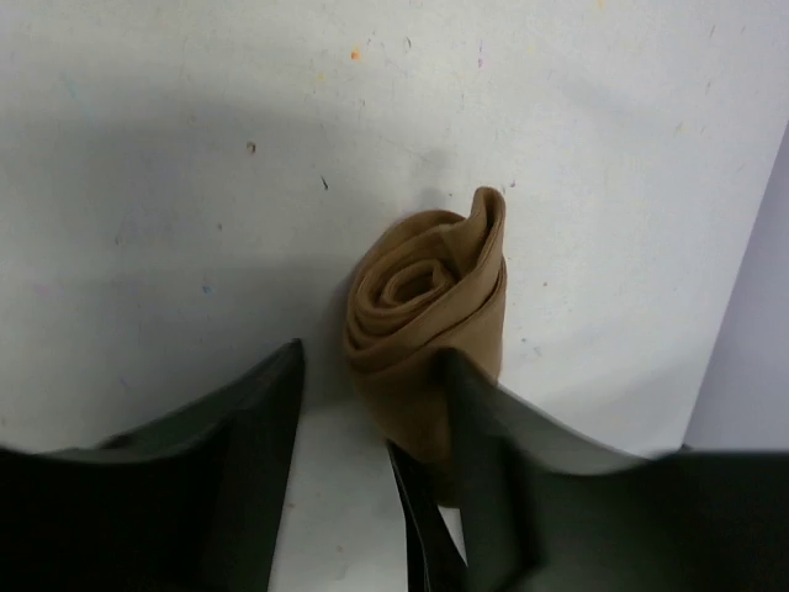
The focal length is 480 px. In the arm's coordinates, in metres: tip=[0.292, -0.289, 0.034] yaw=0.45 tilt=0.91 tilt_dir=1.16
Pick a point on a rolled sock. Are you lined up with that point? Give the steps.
Rolled sock: pixel (424, 296)
Going straight down, the gripper lands at: (373, 356)
Gap right in the image ~ 0.014 m
Gap up in the image ~ 0.018 m
Image right, in the arm's axes = (cos(yaw), sin(yaw)) = (cos(0.45), sin(0.45)) = (0.900, 0.435)
Image up, in the arm's axes = (-sin(yaw), cos(yaw)) = (-0.435, 0.900)
Move = gap right * image right + gap up * image up = 0.014 * (0.900, 0.435) + 0.018 * (-0.435, 0.900) = (0.005, 0.022) m
Goal = tip + move = (0.292, -0.289) + (0.005, 0.022) = (0.297, -0.267) m
Distance to move = sqrt(0.005**2 + 0.022**2) = 0.023 m
Lined up (within 0.02 m)? 0.023 >= 0.02, so no
